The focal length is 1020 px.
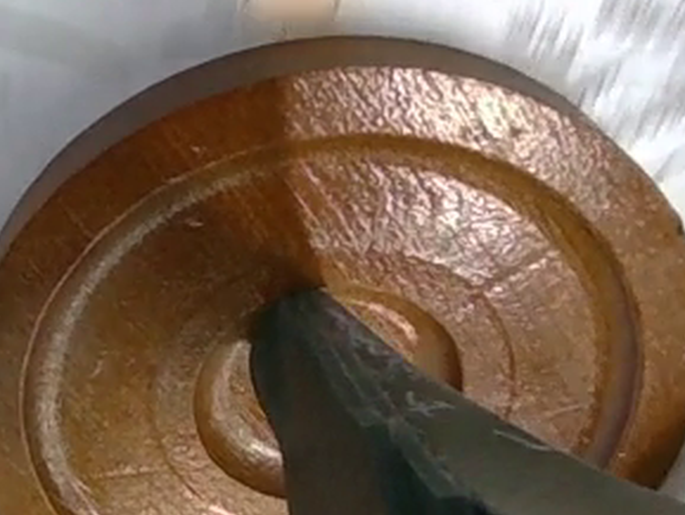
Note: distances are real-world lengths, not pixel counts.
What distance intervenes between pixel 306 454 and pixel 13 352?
43 mm

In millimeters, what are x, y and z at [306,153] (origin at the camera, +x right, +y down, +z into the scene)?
(-5, -14, 133)

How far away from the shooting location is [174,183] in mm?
131

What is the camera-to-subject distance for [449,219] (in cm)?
14.3

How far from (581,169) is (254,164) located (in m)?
0.04

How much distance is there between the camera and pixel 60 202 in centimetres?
13.0

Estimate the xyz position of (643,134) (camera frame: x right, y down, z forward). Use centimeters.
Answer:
(4.1, -1.8, 15.3)

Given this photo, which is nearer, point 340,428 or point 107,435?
point 340,428

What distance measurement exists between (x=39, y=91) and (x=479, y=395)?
0.08m

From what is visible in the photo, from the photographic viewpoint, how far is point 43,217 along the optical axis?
130 mm

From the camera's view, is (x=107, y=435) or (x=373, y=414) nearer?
(x=373, y=414)

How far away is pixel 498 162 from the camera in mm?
140

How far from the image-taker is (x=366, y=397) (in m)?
0.10

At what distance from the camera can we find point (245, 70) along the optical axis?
0.427 ft

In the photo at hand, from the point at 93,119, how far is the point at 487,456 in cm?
7.3

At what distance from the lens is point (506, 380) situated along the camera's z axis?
161 millimetres

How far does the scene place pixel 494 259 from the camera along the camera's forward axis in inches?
5.82

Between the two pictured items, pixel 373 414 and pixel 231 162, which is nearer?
pixel 373 414

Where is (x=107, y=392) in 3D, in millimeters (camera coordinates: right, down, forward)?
(-34, 20, 146)

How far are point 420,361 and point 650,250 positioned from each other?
0.116ft
